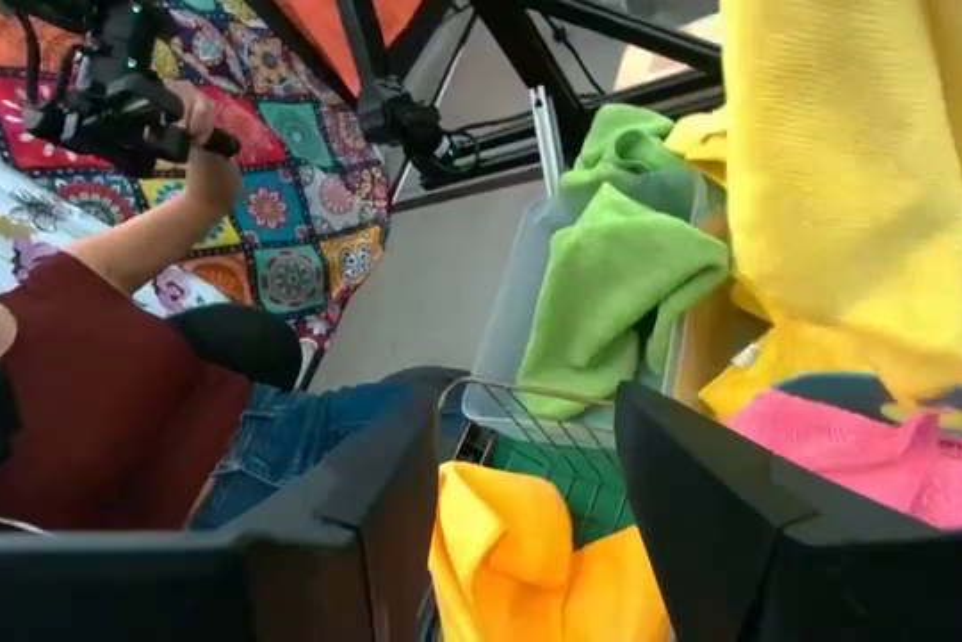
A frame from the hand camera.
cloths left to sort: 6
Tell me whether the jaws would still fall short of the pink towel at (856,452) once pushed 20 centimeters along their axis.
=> no
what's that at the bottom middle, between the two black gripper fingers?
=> it's a bright yellow-orange cloth.
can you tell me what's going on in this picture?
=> a gripper's black fingers hang over colourful cloths, some in a clear plastic bin, while a person in a dark red top and jeans holds a black device beside a patterned patchwork fabric.
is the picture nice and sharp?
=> not really, it looks a bit soft and blurry.
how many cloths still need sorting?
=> 6 cloths
